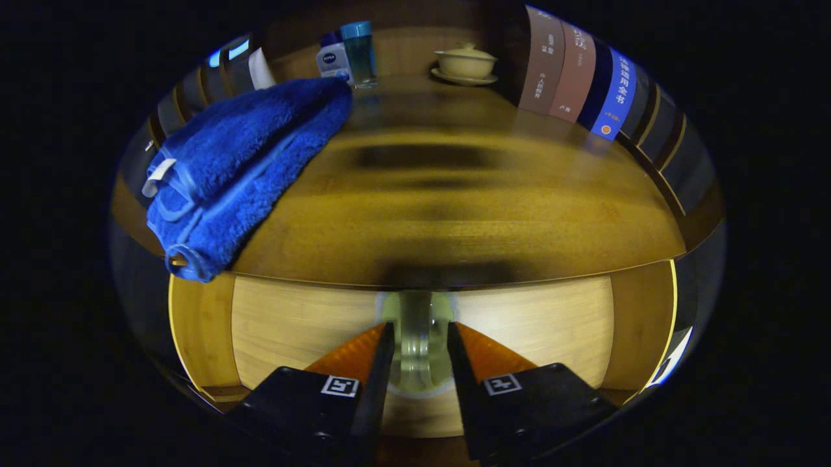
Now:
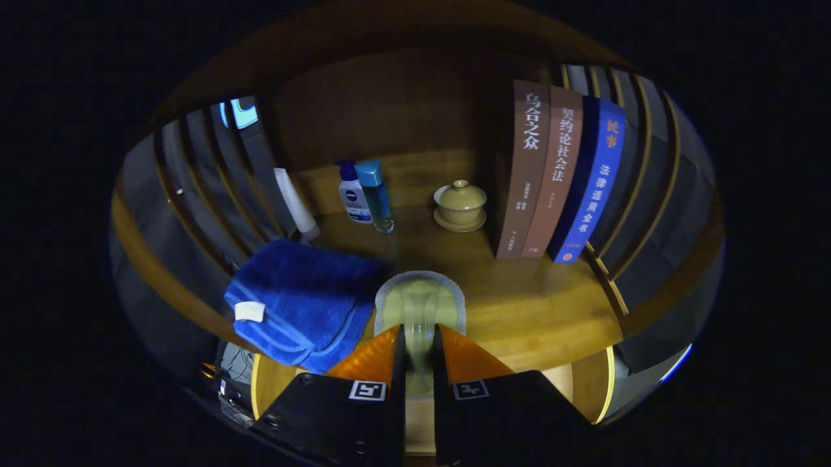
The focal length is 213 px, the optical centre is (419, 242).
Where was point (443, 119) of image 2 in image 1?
out of view
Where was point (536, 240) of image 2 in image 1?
[568, 97]
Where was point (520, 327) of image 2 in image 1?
[581, 181]
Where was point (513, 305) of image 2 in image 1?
[560, 153]
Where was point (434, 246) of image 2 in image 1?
[429, 93]
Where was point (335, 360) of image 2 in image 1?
[228, 220]
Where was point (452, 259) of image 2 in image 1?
[457, 101]
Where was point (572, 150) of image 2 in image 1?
out of view
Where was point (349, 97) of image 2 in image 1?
out of view
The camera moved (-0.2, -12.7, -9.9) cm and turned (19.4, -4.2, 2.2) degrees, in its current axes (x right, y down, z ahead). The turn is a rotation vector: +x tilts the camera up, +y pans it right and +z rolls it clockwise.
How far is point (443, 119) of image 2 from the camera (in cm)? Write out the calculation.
Match in image 1: out of view, so can't triangulate
Estimated depth ≈ 28.9 cm
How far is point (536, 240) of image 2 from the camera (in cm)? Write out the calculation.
Match in image 1: (568, 97)
Lens distortion: too large to triangulate
Estimated depth ≈ 26.0 cm
